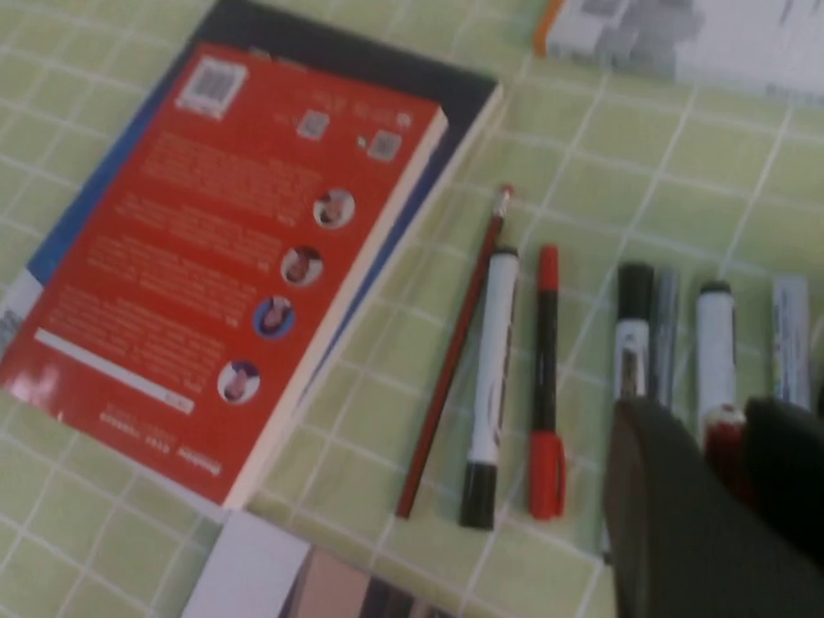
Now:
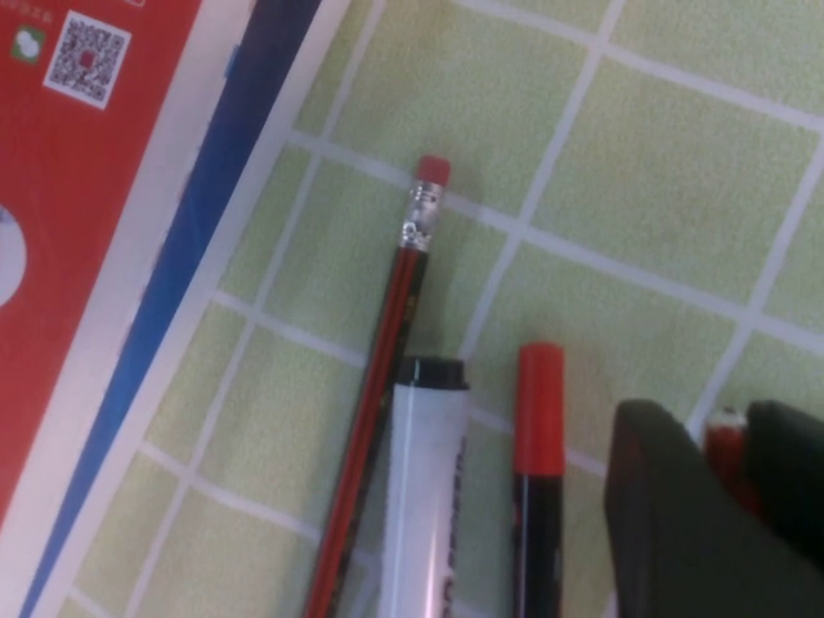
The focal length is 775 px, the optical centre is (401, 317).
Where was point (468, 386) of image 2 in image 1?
[519, 258]
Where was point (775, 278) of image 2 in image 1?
[636, 221]
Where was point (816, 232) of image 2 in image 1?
[651, 205]
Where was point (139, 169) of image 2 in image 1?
[399, 179]
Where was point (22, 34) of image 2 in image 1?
[359, 137]
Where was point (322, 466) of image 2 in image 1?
[457, 301]
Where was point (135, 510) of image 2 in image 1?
[372, 325]
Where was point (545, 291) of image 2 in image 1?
[550, 231]
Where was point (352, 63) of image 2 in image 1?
[476, 157]
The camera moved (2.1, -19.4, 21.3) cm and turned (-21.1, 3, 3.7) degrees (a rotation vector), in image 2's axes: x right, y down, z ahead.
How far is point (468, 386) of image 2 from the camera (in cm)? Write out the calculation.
In image 1: (519, 258)
Lens distortion: small
Corrected for the turn = (519, 258) rotated by (21.1, -3, -3.7) degrees = (473, -58)
Disparity in y = -58 − 386 = -444 px
Pixels from centre = -58 − 317 = -375 px
Depth = (focal length × move down − pixels from centre × move ahead) / disparity = (775 × (-19.4) − (-375) × 21.3) / (-444) = (-15035 − (-7987.5)) / (-444) = -7047.5 / (-444) = 15.9 cm
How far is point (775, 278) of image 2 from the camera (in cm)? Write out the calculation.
In image 1: (636, 221)
Lens distortion: small
Corrected for the turn = (636, 221) rotated by (21.1, -3, -3.7) degrees = (602, -110)
Disparity in y = -110 − 278 = -388 px
Pixels from centre = -110 − 317 = -427 px
Depth = (focal length × move down − pixels from centre × move ahead) / disparity = (775 × (-19.4) − (-427) × 21.3) / (-388) = (-15035 − (-9095.1)) / (-388) = -5939.9 / (-388) = 15.3 cm
